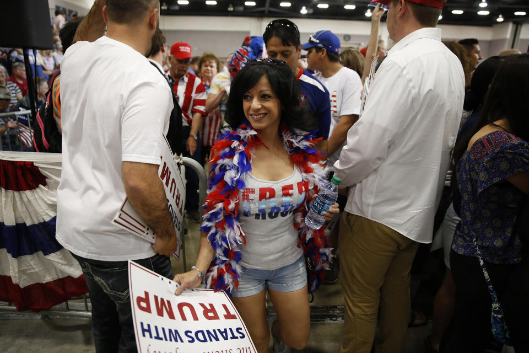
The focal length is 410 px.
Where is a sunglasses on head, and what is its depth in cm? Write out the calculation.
Position in the image: (269, 60)
Edges: (249, 60), (286, 62)
Span in pixels = √((286 - 249)² + (62 - 60)²) = 37 px
True span ≈ 13.3 cm
Depth = focal length · true span / span in pixels = 410 · 13.3 / 37 = 147.4 cm
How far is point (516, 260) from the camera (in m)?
1.34
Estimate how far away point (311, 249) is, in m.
1.58
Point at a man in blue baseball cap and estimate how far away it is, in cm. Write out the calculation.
Position in the image: (335, 86)
Edges: (323, 30), (336, 159)
Span in pixels = √((336 - 323)² + (159 - 30)²) = 130 px
True span ≈ 71.7 cm
Depth = focal length · true span / span in pixels = 410 · 71.7 / 130 = 226.1 cm
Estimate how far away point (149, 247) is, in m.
1.29
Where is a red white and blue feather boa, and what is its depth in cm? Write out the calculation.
Position in the image: (227, 204)
Edges: (231, 294), (282, 127)
Span in pixels = √((282 - 231)² + (294 - 127)²) = 175 px
True span ≈ 60.9 cm
Depth = focal length · true span / span in pixels = 410 · 60.9 / 175 = 142.7 cm
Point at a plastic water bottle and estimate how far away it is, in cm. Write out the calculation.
Position in the image: (322, 204)
Edges: (309, 227), (338, 177)
Span in pixels = √((338 - 309)² + (227 - 177)²) = 58 px
True span ≈ 20.4 cm
Depth = focal length · true span / span in pixels = 410 · 20.4 / 58 = 144.2 cm
